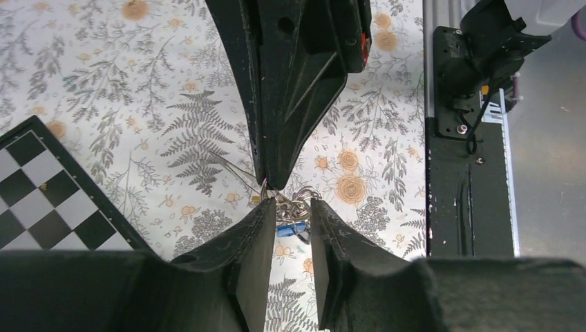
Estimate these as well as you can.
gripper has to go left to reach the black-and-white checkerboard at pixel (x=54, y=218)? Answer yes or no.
Yes
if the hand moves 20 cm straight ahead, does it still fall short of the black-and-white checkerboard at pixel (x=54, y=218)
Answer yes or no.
No
